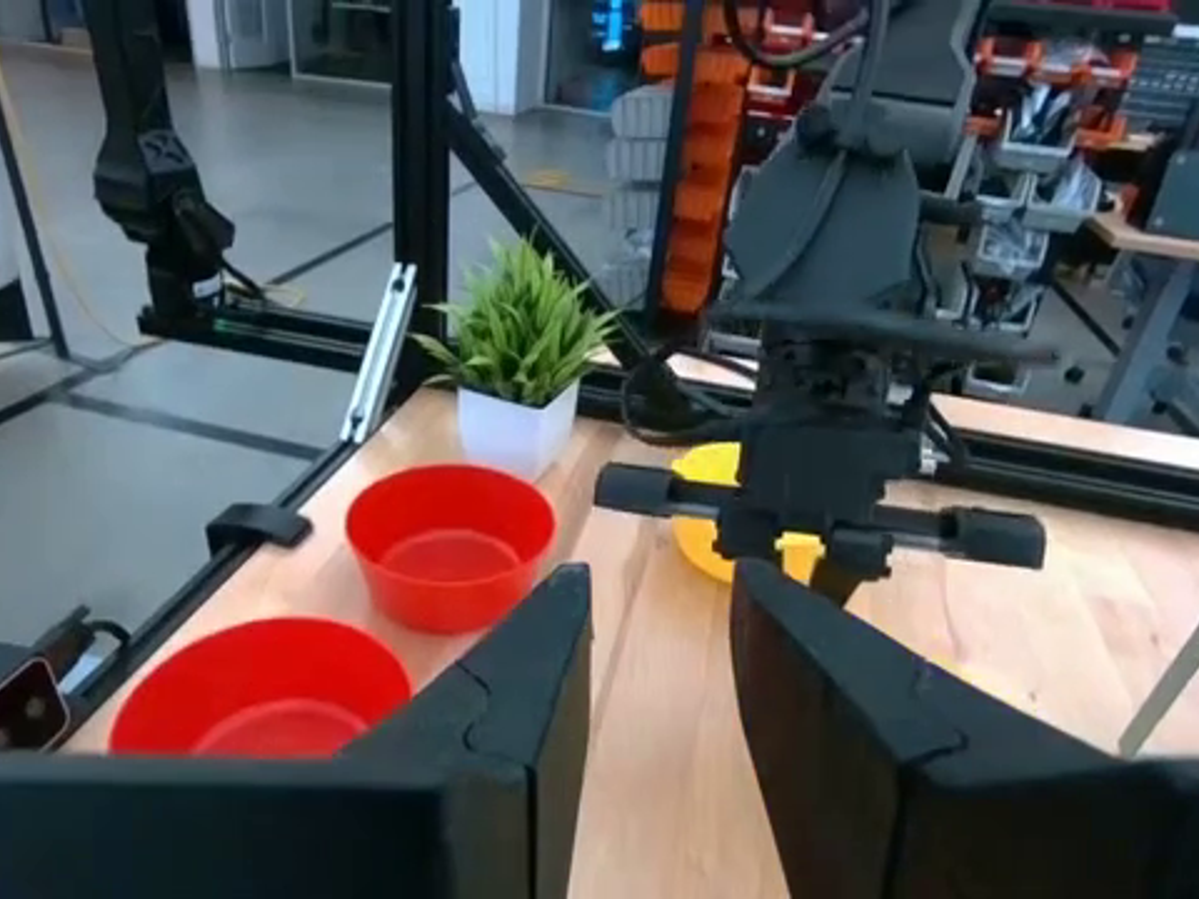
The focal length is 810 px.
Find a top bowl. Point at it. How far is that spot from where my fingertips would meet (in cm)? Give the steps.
Where the fingertips would meet: pixel (655, 591), depth ≈ 10.9 cm
Top bowl: pixel (453, 523), depth ≈ 52.0 cm
Ahead = object depth - fingertip depth = 52.0 - 10.9 = 41.1 cm
Right of the fingertips ≈ -9.0 cm
Down from the fingertips ≈ 2.7 cm
Straight-line distance = sqrt(ahead^2 + right^2 + down^2) = sqrt(41.1^2 + (-9.0)^2 + 2.7^2) = 42.2 cm
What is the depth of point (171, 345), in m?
2.546
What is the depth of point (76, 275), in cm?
274.7
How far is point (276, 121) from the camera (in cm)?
493.1
